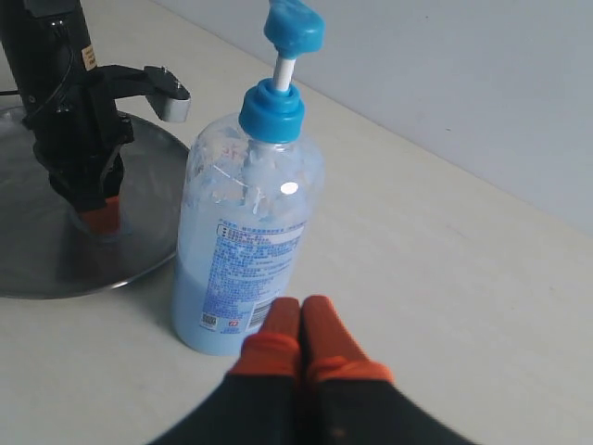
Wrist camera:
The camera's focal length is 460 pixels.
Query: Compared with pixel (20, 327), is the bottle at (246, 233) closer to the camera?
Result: yes
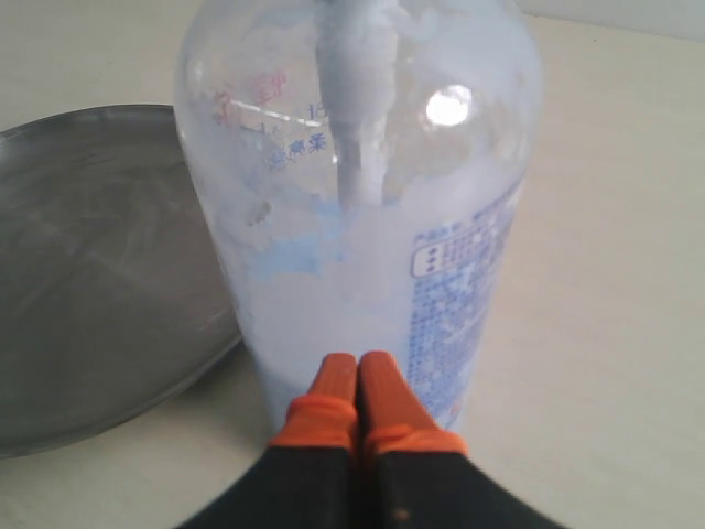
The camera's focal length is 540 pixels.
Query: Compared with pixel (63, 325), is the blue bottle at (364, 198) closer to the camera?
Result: yes
